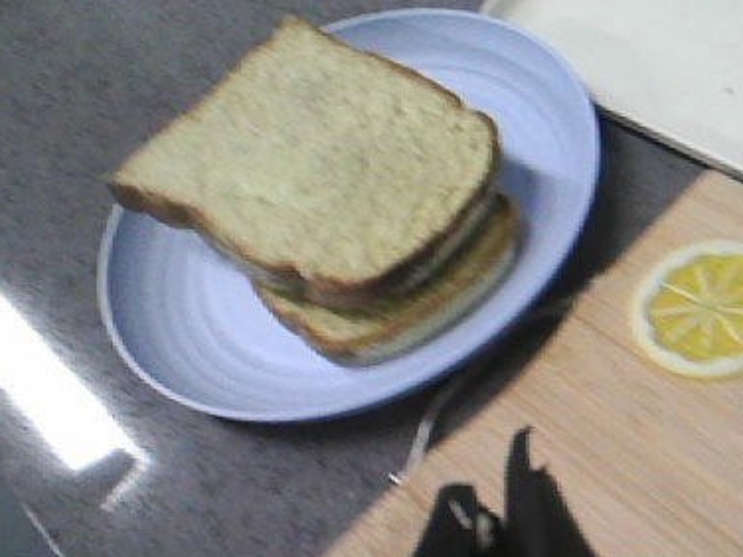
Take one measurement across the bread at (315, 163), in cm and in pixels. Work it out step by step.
Actual size ≈ 11.3 cm
Opposite edges: (251, 276), (379, 55)
Size in pixels = √((379 - 251)² + (276 - 55)²) = 255 px
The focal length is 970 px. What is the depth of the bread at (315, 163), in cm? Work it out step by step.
Depth = focal length · actual size / size in pixels = 970 · 11.3 / 255 = 43.0 cm
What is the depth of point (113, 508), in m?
0.389
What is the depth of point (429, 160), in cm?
38.6
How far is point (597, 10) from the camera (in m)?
0.491
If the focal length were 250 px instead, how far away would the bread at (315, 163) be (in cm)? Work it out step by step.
Depth = focal length · actual size / size in pixels = 250 · 11.3 / 255 = 11.1 cm
